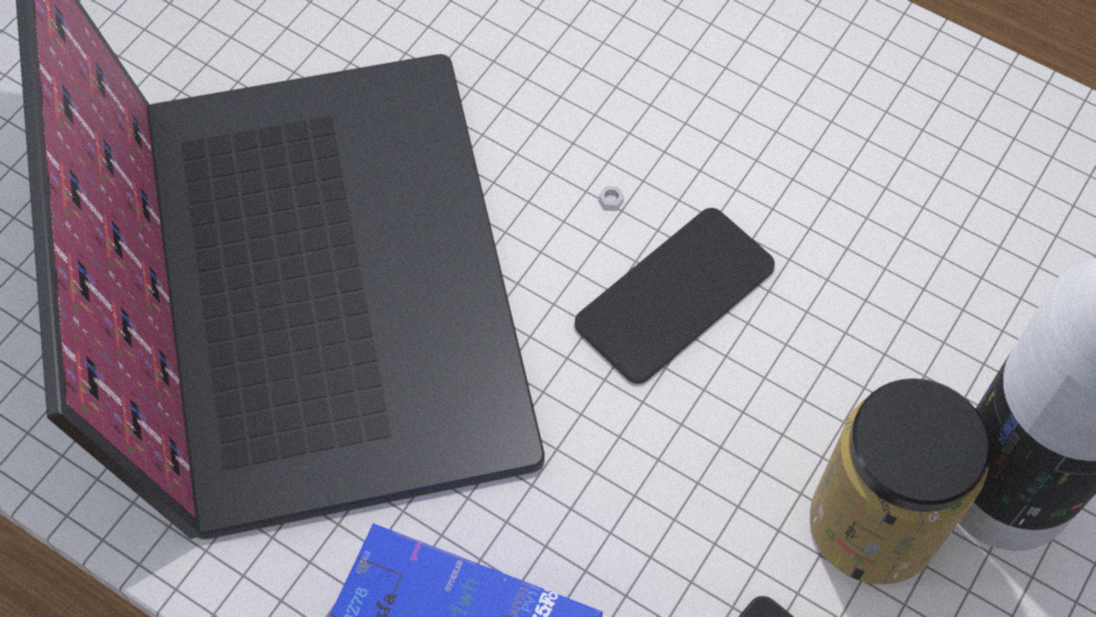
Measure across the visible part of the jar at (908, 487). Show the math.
Actual size ≈ 8.2 cm
Edges: (838, 441), (958, 521)
Size in the image = sqrt((958 - 838)^2 + (521 - 441)^2) = 144 px
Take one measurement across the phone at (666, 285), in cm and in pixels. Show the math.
Actual size ≈ 6.9 cm
Edges: (644, 258), (705, 330)
Size in the image = sqrt((705 - 644)^2 + (330 - 258)^2) = 94 px
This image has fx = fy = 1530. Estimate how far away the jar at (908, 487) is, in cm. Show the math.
Distance from the camera = focal length * actual size / size in the image = 1530 * 8.2 / 144 = 87.1 cm
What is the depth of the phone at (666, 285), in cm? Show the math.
Distance from the camera = focal length * actual size / size in the image = 1530 * 6.9 / 94 = 112.3 cm
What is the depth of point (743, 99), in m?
1.16
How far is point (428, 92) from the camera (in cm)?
114.5
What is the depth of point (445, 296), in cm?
106.4
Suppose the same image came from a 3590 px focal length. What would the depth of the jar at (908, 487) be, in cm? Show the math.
Distance from the camera = focal length * actual size / size in the image = 3590 * 8.2 / 144 = 204.4 cm
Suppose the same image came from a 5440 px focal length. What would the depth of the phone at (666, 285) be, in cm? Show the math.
Distance from the camera = focal length * actual size / size in the image = 5440 * 6.9 / 94 = 399.3 cm
